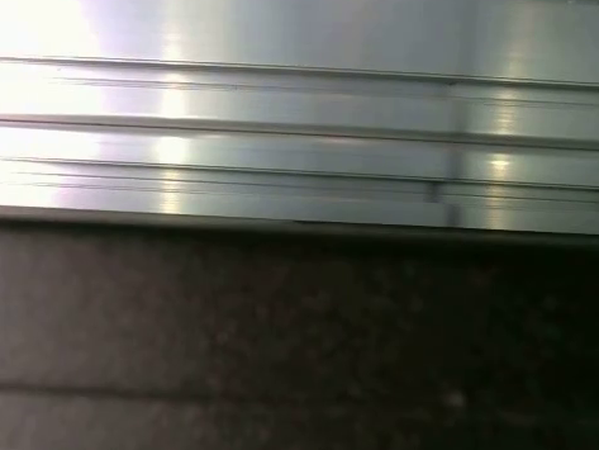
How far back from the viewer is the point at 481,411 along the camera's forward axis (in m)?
0.146

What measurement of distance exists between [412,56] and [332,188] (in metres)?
0.062

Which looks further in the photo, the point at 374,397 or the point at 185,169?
the point at 185,169

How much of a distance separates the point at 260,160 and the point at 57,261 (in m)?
0.088

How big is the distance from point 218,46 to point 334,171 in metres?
0.069

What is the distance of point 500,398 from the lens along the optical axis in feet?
0.484

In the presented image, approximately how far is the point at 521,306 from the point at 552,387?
0.085 feet

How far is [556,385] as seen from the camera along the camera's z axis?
14.9cm

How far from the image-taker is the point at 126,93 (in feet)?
0.667

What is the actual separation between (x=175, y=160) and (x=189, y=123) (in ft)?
0.057

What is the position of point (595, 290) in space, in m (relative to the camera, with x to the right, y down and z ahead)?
(0.097, 0.021, 0.162)

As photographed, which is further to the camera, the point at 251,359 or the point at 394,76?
the point at 394,76

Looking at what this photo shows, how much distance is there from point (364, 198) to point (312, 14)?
0.078 metres

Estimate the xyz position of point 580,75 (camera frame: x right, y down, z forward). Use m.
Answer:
(0.112, -0.060, 0.199)

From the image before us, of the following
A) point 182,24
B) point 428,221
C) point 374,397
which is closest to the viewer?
point 374,397

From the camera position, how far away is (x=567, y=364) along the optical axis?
15.2 cm

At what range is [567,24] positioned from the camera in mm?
196

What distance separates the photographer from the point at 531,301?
0.161 m

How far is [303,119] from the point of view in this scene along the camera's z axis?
0.204m

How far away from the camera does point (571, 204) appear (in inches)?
8.65

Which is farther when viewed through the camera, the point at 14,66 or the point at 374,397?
the point at 14,66

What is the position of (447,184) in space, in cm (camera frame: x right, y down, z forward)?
(6.4, -1.8, 21.7)

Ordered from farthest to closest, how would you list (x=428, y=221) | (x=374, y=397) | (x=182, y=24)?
(x=428, y=221) > (x=182, y=24) > (x=374, y=397)
